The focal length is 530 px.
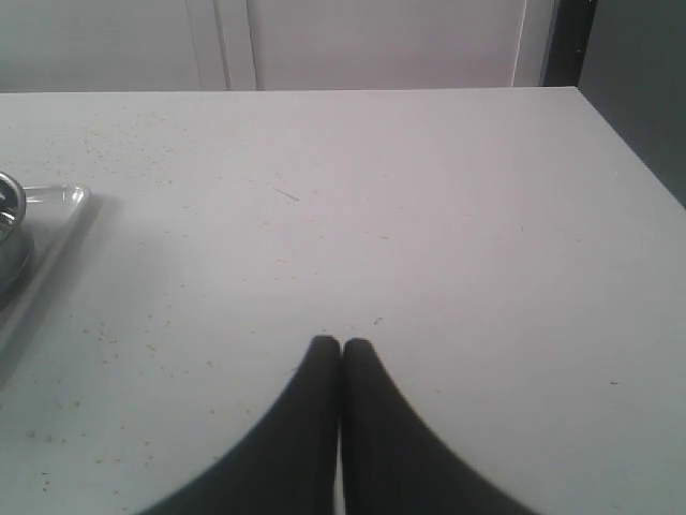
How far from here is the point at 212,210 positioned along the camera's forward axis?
0.48m

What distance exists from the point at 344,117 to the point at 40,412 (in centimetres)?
44.5

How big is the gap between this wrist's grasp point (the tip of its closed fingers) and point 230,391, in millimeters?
221

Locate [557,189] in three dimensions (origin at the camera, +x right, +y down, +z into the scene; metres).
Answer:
(0.201, -0.042, 0.493)

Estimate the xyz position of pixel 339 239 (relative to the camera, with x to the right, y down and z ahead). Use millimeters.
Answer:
(-2, 4, 440)

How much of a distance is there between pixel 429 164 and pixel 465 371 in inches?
10.30

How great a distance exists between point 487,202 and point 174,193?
29.3cm

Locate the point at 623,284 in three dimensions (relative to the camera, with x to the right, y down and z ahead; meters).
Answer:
(0.204, 0.036, 0.387)

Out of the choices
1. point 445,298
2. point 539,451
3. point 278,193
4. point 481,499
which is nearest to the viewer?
point 481,499

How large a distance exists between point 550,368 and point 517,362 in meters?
0.02

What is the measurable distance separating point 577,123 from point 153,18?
0.60 meters

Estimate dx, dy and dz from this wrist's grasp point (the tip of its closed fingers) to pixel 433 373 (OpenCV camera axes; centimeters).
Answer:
(5.7, 5.4, 20.7)

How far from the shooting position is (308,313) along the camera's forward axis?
0.37 meters

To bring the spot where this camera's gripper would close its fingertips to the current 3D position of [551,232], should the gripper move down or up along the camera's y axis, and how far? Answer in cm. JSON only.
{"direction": "up", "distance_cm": 3.4}

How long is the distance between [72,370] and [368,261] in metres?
0.22

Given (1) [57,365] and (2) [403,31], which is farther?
(2) [403,31]

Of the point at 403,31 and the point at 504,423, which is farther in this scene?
the point at 403,31

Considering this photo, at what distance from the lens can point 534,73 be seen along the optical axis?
82.2 centimetres

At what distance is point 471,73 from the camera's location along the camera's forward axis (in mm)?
825

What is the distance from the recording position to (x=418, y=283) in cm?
39.4

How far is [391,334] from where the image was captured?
35.5cm

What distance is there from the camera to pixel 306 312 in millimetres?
373

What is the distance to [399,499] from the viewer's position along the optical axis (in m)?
0.06

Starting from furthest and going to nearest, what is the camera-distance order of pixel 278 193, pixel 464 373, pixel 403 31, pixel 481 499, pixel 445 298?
1. pixel 403 31
2. pixel 278 193
3. pixel 445 298
4. pixel 464 373
5. pixel 481 499

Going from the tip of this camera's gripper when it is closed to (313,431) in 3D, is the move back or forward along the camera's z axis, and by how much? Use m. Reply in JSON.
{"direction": "back", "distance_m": 0.042}

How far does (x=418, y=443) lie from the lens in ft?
0.25

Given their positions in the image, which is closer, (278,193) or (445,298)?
(445,298)
